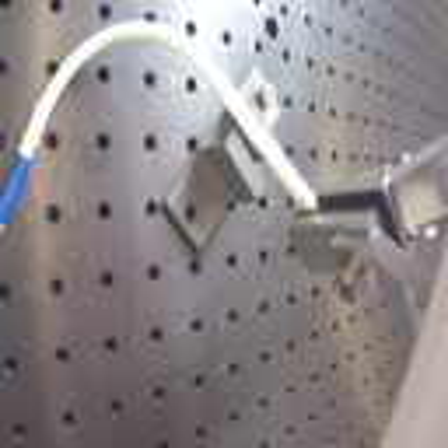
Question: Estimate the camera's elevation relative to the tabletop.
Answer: 16.7 centimetres

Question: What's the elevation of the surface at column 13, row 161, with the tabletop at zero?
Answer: 0.0 centimetres

